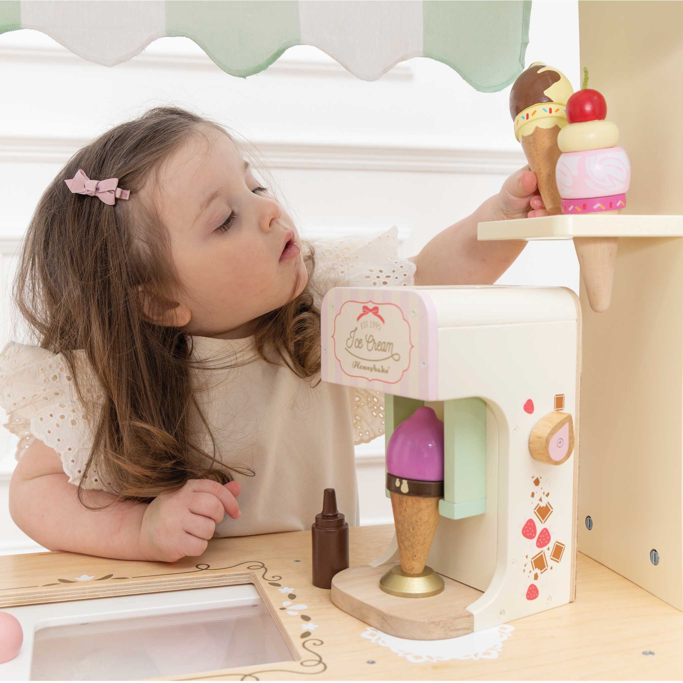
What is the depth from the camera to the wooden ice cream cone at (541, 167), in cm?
60.4
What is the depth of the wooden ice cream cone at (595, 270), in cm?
56.2
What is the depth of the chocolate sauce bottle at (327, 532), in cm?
61.5
